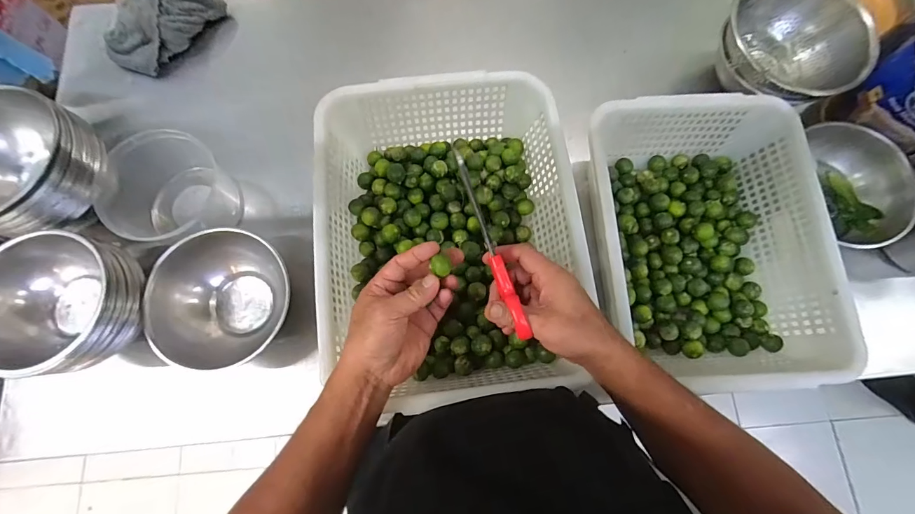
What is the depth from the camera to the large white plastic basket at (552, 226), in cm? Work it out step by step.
Opposite edges: (451, 73), (451, 403)
True size across the line of sight ≈ 41.5 cm
Apparent size = 403 - 73 = 330 px
Focal length ≈ 400 px
Depth = focal length * true size / apparent size = 400 * 41.5 / 330 = 50.3 cm
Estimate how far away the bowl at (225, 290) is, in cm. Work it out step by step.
Opposite edges: (143, 298), (290, 298)
True size across the line of sight ≈ 18.8 cm
Apparent size = 290 - 143 = 147 px
Depth = focal length * true size / apparent size = 400 * 18.8 / 147 = 51.2 cm
